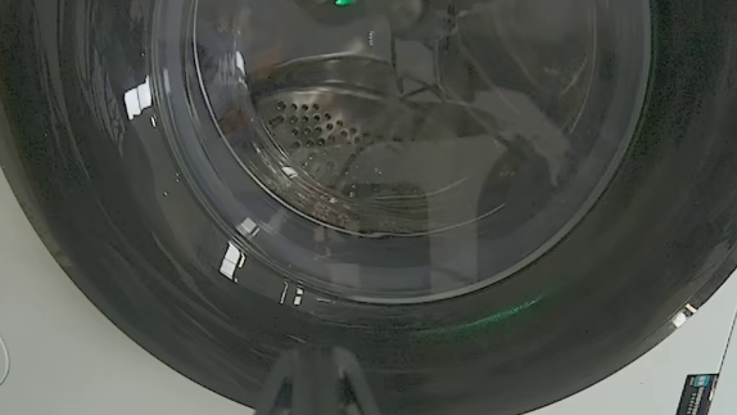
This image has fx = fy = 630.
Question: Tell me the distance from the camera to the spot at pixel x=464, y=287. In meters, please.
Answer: 0.401 m

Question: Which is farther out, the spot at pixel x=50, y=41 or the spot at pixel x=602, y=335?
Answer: The spot at pixel x=602, y=335

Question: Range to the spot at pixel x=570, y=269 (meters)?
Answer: 0.381 m

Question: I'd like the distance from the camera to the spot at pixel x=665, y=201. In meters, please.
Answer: 0.356 m

